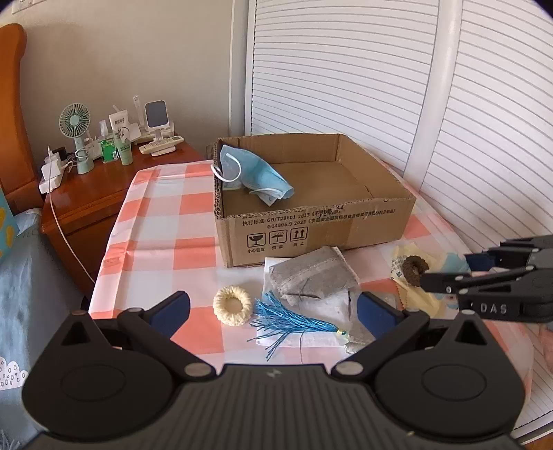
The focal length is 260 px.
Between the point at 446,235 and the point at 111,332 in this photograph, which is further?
the point at 446,235

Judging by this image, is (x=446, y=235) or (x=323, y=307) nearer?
(x=323, y=307)

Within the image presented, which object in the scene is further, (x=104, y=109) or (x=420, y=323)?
(x=104, y=109)

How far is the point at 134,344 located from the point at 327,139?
1.639ft

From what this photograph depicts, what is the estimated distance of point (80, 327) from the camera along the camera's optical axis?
70mm

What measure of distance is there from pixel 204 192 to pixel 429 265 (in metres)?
0.38

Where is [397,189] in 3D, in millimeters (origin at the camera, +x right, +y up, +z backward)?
(180, 63, -339)

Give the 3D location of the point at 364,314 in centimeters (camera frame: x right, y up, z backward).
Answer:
(4.8, -4.3, -12.6)

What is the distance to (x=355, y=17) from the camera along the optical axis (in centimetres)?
46.4

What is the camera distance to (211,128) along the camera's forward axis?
1031 millimetres

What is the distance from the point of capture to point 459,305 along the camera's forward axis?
145 mm

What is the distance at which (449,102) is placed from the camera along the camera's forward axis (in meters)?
0.37

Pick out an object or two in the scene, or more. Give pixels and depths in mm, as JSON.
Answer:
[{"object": "wooden nightstand", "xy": [97, 194], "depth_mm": 522}, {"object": "blue tassel", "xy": [290, 322], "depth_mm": 250}, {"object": "cream scrunchie", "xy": [232, 306], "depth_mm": 266}, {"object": "grey pouch", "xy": [311, 277], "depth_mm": 278}]

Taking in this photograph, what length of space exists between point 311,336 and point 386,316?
0.15m

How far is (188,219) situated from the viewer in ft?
1.24

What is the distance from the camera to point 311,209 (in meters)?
0.28

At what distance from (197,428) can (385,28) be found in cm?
70.4

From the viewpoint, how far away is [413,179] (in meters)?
0.52
